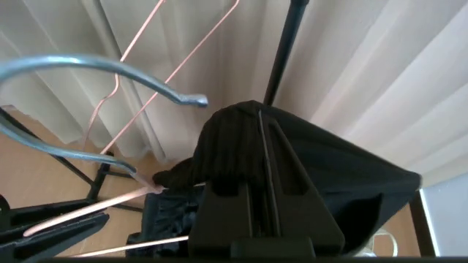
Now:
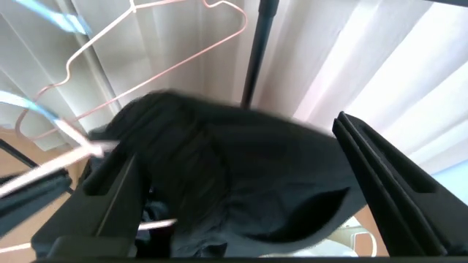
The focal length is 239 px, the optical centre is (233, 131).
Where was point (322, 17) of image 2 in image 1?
[348, 12]
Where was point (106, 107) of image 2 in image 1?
[125, 101]
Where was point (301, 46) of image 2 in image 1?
[325, 41]
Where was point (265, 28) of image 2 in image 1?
[295, 20]
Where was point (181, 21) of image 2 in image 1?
[203, 15]
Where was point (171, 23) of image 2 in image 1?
[193, 17]
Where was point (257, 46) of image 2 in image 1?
[285, 39]
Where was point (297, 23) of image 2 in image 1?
[321, 17]
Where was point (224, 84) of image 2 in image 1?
[244, 80]
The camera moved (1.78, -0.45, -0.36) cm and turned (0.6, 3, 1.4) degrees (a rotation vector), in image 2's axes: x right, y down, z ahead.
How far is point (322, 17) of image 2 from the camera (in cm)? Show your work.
Match in image 1: (348, 12)
Lens distortion: small
Corrected for the turn = (348, 12) rotated by (-0.6, -3, -1.4) degrees = (330, 15)
Shift in x = 330 - 322 = 8 px, too small to triangulate
Estimated depth ≈ 53.3 cm
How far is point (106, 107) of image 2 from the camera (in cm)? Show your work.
Match in image 1: (125, 101)
Lens distortion: small
Corrected for the turn = (125, 101) rotated by (-0.6, -3, -1.4) degrees = (109, 106)
Shift in x = 109 - 106 = 3 px, too small to triangulate
Estimated depth ≈ 101.0 cm
